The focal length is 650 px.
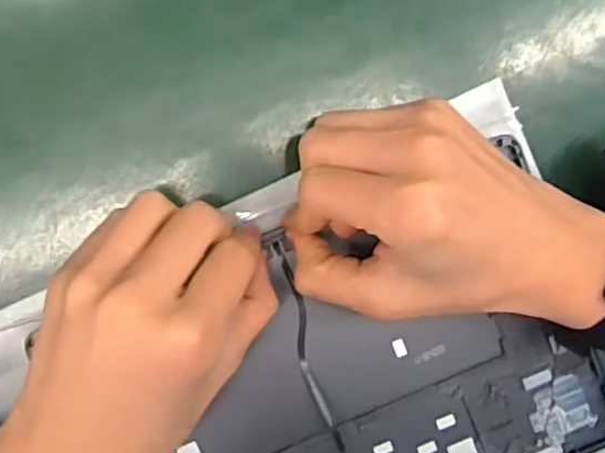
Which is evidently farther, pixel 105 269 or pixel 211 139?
pixel 211 139

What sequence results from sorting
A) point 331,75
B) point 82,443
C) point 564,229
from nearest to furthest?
point 82,443 → point 564,229 → point 331,75

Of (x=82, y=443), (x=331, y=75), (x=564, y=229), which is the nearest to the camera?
(x=82, y=443)

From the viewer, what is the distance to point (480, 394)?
1.101 feet

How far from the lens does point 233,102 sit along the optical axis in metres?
0.31

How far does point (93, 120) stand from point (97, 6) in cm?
5.2

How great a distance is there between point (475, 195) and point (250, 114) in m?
0.12

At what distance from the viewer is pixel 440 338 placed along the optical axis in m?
0.33

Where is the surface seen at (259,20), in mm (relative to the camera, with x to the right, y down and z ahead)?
(-21, -98, 311)

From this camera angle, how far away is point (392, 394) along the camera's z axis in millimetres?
332

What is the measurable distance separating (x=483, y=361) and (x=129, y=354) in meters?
0.19

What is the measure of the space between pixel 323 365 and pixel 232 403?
0.161 ft

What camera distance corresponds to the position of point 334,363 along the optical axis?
0.33 metres

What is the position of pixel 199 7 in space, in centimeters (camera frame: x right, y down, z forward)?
(-4.9, -10.3, 30.6)

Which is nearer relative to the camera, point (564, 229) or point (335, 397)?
point (564, 229)

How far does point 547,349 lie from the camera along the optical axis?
1.108ft

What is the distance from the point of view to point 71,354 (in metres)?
0.24

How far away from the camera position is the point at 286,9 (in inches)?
12.29

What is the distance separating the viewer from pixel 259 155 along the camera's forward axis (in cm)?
31.8

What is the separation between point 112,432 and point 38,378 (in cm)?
3.9

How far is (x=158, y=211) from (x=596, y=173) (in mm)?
214

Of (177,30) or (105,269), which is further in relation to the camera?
(177,30)

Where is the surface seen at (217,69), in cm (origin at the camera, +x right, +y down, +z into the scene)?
(-4.0, -7.5, 31.0)
